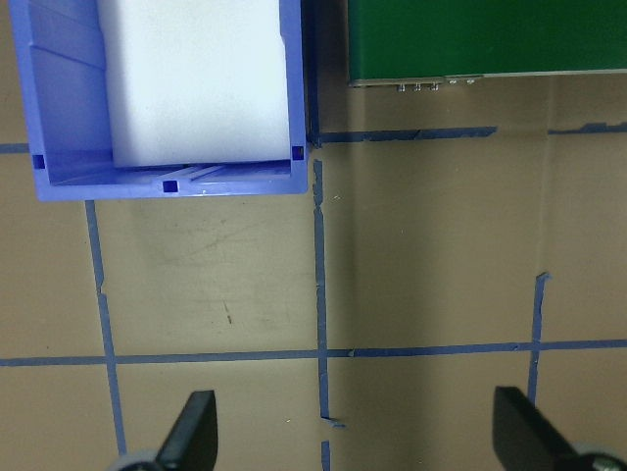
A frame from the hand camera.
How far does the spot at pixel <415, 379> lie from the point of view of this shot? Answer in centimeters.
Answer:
51.8 cm.
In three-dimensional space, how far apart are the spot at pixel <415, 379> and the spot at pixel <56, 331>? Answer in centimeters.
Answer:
Somewhere around 41.2 cm.
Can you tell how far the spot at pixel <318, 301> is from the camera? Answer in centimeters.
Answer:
It's about 49.9 cm away.
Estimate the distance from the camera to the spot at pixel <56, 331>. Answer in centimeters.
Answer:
That's 51.2 cm.
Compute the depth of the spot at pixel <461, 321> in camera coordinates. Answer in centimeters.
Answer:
Estimated at 50.2 cm.
